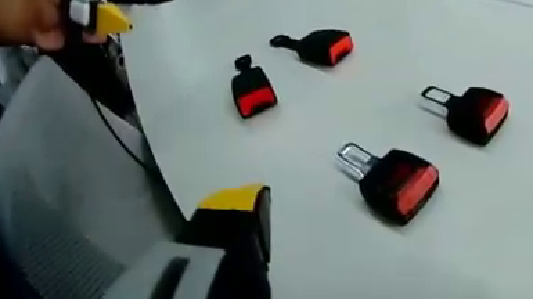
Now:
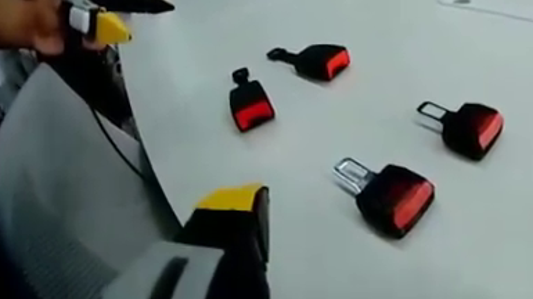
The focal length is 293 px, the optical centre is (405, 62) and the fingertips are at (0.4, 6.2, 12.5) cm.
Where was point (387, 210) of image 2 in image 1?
[390, 196]
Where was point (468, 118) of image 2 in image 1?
[473, 102]
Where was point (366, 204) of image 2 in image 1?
[369, 189]
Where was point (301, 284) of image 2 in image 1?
[302, 273]
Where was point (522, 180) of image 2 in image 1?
[527, 166]
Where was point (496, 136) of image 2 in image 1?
[501, 120]
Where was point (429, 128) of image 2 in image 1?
[434, 112]
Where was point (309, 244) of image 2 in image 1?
[311, 231]
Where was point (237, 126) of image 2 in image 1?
[239, 113]
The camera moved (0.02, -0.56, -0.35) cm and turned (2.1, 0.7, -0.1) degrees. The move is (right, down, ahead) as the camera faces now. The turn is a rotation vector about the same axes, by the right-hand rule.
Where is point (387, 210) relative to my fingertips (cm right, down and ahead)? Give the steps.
Match in image 1: (390, 196)
Lens distortion: too large to triangulate
Depth ≈ 19.4 cm
Right of the camera ≈ -1.3 cm
Down from the camera ≈ 10.8 cm
From the fingertips = (right, down, depth) - fingertips = (-1.3, 10.8, 19.4) - (0.4, 6.2, 12.5) = (-1.7, 4.6, 6.9) cm
Would the fingertips close on that exact spot? no
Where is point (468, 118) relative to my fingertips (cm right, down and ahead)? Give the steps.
Match in image 1: (473, 102)
Lens distortion: small
Corrected for the turn = (473, 102) rotated by (-2.1, -0.7, 0.1) degrees = (470, 113)
Disparity in y = 113 - 118 = -5 px, too small to triangulate
Depth ≈ 26.9 cm
Right of the camera ≈ 6.0 cm
Down from the camera ≈ 5.3 cm
From the fingertips = (right, down, depth) - fingertips = (6.0, 5.3, 26.9) - (0.4, 6.2, 12.5) = (5.6, -0.9, 14.4) cm
Would the fingertips close on that exact spot? no
